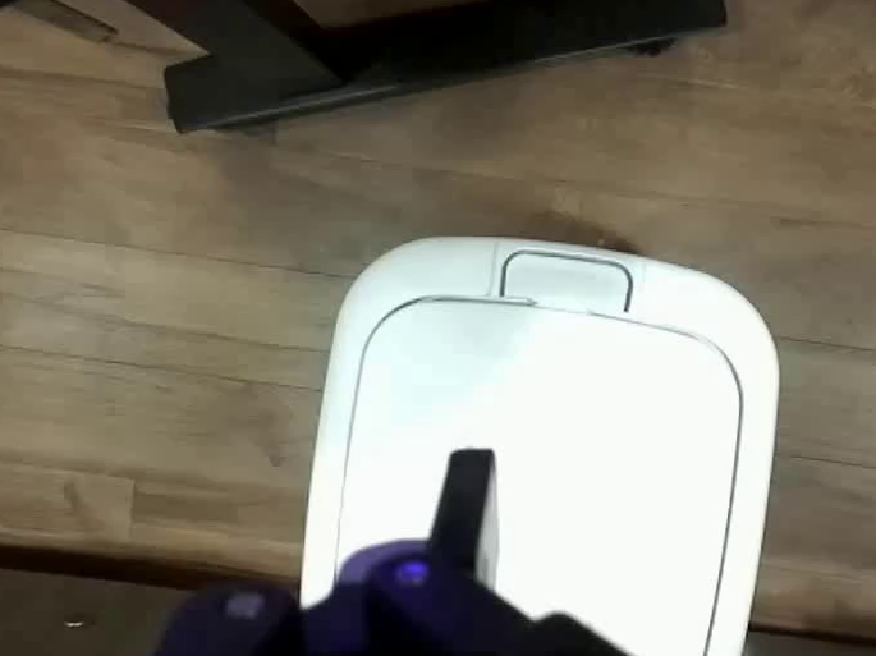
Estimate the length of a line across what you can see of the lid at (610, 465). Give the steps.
True span ≈ 31.3 cm
Edge pixels: (318, 414), (769, 493)
Span in the image = √((769 − 318)² + (493 − 414)²) = 458 px
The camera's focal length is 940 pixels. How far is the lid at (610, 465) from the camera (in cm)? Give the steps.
Depth = focal length × true span / span in the image = 940 × 31.3 / 458 = 64.2 cm
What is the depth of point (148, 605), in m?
1.09
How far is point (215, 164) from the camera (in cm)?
118.0
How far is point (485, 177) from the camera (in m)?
1.16
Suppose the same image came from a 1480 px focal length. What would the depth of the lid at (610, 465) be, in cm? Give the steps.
Depth = focal length × true span / span in the image = 1480 × 31.3 / 458 = 101.1 cm
